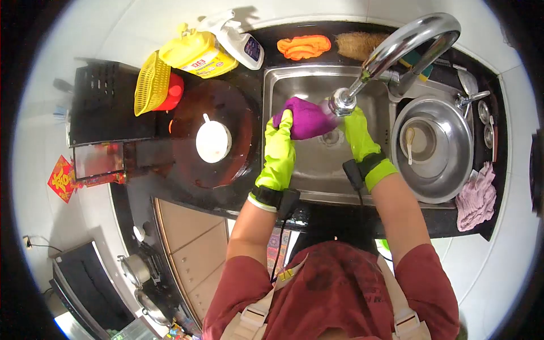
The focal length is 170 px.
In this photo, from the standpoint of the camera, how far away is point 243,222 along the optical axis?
1.166 feet

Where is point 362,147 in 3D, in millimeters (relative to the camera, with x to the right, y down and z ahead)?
(189, -58, 355)

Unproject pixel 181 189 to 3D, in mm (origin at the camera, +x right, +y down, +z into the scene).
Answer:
(-382, 63, 611)

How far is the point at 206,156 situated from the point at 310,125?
281 millimetres

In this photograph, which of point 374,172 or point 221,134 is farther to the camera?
point 221,134

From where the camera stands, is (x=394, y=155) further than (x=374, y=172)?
Yes

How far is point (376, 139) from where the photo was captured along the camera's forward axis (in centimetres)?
55.8

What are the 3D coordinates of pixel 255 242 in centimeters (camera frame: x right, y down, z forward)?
(-4.7, 14.6, 34.3)

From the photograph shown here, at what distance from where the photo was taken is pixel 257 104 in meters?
0.48

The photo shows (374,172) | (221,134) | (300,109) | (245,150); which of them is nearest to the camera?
(374,172)

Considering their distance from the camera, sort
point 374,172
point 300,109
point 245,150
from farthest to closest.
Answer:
point 245,150 > point 300,109 > point 374,172

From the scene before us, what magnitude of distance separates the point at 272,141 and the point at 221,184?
0.26m

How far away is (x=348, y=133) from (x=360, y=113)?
6.0cm

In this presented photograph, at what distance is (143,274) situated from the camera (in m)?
0.78

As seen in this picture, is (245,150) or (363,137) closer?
(363,137)

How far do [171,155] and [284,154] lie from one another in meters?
0.49

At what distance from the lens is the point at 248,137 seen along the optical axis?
1.515 feet

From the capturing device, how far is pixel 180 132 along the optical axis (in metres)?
0.56

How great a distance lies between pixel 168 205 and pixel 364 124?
2288 mm

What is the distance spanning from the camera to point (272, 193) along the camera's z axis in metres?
0.37

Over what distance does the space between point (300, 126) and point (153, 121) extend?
66.0 cm

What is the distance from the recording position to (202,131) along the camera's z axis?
1.404 ft

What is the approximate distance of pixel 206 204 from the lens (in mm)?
588
